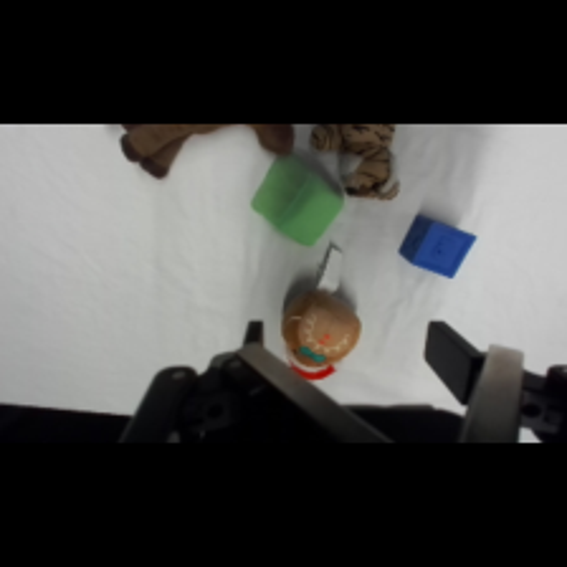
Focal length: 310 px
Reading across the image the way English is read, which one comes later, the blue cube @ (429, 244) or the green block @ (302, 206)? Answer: the blue cube
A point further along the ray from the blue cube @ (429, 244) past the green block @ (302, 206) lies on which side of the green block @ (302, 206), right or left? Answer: left
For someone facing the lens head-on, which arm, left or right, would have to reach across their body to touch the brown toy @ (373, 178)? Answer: right
